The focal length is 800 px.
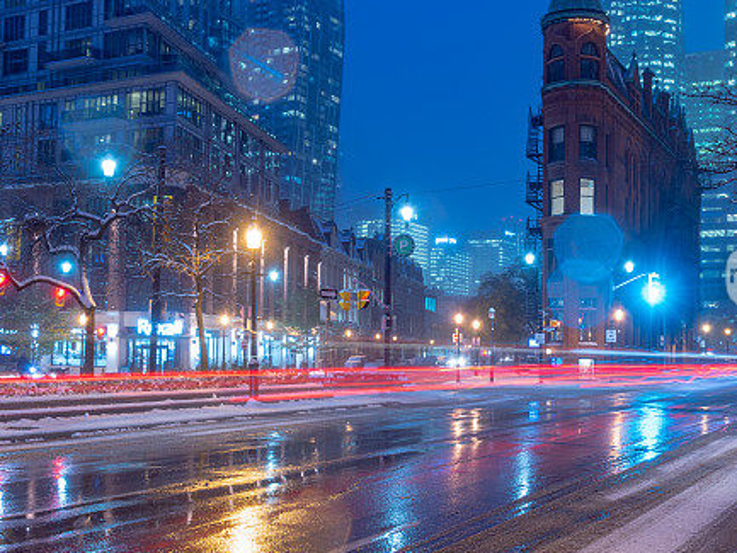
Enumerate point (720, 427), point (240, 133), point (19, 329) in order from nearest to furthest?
point (720, 427) < point (19, 329) < point (240, 133)

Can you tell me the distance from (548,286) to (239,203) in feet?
89.1

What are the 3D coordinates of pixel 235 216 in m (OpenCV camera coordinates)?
(-8.06, -3.66, 49.85)

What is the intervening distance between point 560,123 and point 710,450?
52.5m

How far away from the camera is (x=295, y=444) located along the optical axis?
15249 mm

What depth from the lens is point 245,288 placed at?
62185 millimetres

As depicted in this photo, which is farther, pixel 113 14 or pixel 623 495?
pixel 113 14

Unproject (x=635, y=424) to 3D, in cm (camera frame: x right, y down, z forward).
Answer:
(662, 366, 1939)

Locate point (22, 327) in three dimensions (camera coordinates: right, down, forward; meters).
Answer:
(-21.26, 3.16, 51.17)

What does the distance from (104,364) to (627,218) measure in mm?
44754

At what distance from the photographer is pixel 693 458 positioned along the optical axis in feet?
44.2

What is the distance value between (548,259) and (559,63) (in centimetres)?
1631

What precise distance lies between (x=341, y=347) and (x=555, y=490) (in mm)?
66861

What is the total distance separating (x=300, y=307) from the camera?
71321 millimetres

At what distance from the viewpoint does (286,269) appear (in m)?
73.2

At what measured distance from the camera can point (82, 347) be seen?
55826mm

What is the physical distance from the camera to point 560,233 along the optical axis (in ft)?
205

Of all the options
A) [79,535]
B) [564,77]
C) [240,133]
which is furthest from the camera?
[240,133]

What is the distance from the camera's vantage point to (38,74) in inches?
3034

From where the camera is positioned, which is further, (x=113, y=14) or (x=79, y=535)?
(x=113, y=14)

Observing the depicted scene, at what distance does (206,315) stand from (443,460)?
49.0 meters

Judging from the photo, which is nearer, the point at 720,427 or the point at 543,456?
the point at 543,456

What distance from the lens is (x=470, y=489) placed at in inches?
406
